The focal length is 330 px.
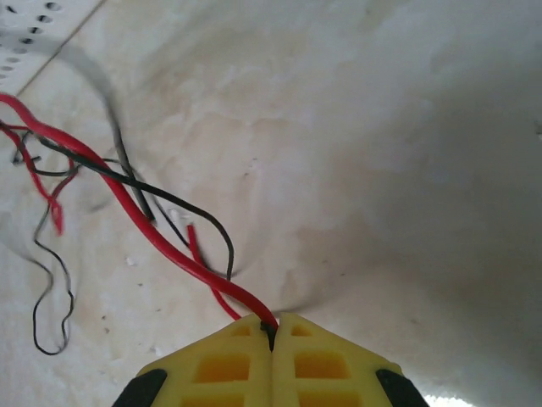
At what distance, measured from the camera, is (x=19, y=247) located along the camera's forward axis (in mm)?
306

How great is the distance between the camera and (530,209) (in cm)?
8.9

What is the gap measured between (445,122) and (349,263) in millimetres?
55

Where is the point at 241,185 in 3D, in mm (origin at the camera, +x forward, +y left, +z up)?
(148, 13, 10)

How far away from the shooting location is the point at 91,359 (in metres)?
0.23

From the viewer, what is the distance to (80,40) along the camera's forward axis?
234mm

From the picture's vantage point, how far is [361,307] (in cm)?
11.6

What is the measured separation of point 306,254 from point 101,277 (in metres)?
0.16

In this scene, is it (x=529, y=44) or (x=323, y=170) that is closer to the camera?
(x=529, y=44)

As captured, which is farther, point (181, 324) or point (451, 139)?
point (181, 324)

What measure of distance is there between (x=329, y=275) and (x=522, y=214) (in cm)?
6.2

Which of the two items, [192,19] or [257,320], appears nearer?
[257,320]

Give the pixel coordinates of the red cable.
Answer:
[182,257]

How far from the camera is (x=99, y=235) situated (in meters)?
0.22

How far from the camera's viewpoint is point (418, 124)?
10.5 centimetres

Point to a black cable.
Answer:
[216,221]

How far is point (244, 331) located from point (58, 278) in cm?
24.1

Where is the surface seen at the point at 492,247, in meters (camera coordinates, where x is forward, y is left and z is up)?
(0.094, -0.063, -0.011)

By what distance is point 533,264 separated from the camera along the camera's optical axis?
88 mm
